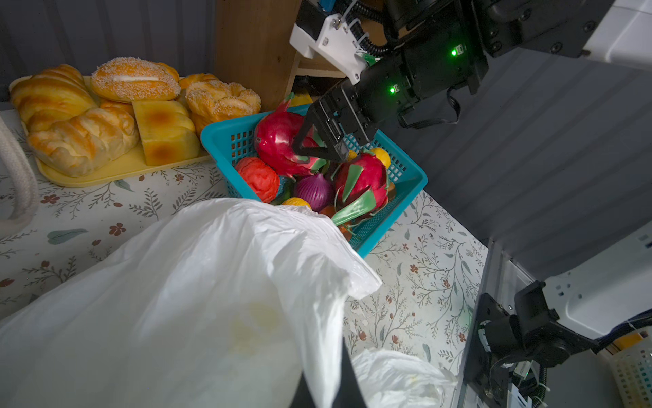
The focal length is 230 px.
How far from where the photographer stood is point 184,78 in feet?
1.58

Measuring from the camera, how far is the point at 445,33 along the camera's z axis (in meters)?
0.20

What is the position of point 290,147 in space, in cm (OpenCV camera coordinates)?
(-4.9, -7.3, 31.8)

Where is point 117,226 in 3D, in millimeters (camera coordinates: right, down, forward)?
(-268, 27, 292)

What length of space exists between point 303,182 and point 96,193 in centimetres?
28.4

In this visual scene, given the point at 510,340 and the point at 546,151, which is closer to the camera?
the point at 510,340

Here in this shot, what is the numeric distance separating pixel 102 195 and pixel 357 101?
353mm

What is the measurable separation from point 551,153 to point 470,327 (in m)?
0.40

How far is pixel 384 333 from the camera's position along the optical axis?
355 millimetres

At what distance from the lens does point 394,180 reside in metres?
0.51

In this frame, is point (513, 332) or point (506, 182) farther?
point (506, 182)

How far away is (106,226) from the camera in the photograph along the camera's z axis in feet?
0.94

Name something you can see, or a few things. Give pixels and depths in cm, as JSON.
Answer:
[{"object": "bread tray", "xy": [116, 172], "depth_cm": 32.7}]

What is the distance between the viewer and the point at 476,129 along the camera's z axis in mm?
567

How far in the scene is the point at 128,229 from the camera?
0.29 meters

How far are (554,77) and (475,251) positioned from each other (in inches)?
14.86

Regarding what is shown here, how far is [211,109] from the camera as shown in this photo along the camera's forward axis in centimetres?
36.0

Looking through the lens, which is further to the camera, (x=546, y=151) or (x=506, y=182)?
(x=506, y=182)
